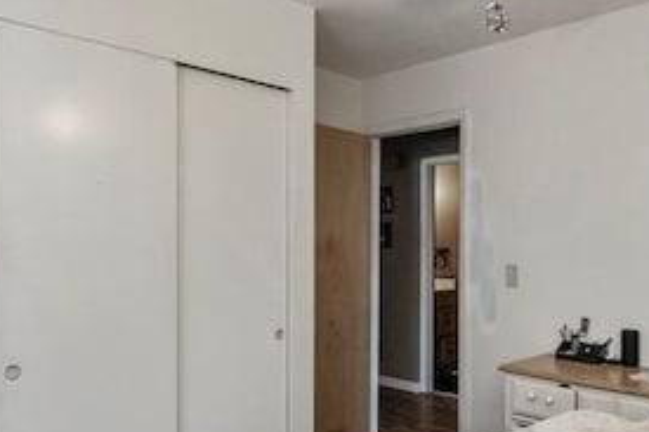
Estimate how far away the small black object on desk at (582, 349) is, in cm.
290.8
